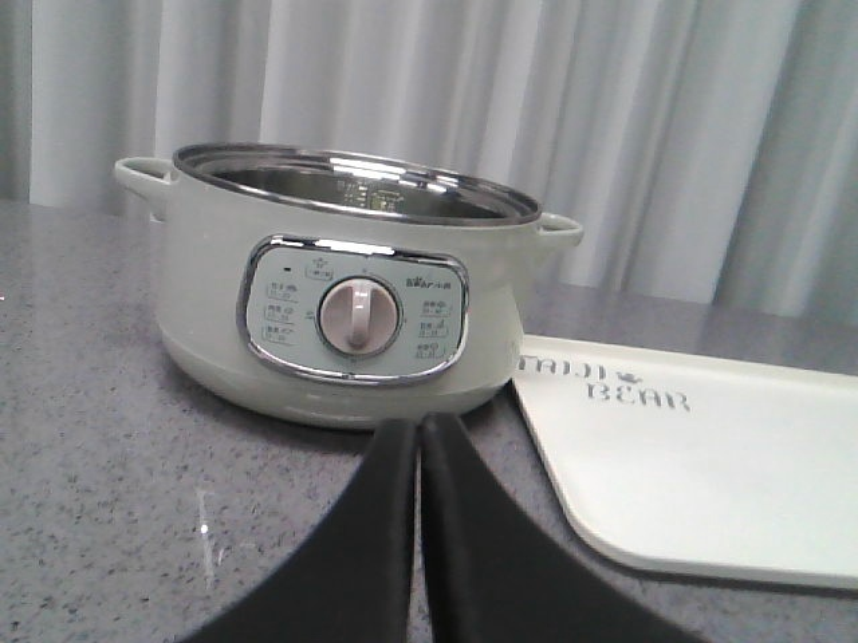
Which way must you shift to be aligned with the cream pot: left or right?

Left

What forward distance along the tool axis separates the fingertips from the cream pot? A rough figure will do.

About 200 millimetres

